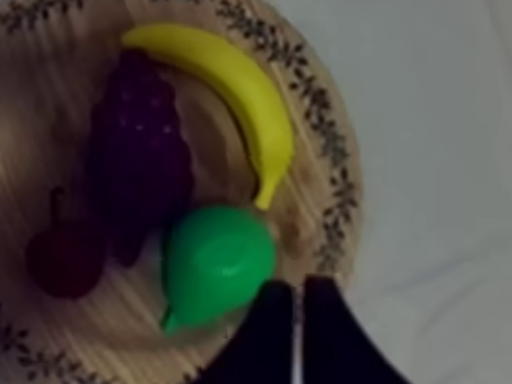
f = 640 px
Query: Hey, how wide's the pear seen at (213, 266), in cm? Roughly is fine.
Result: 7 cm
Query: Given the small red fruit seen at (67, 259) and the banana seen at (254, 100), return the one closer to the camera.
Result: The small red fruit
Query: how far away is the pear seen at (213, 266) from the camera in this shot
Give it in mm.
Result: 356 mm
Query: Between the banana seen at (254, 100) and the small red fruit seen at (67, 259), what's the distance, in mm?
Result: 151 mm
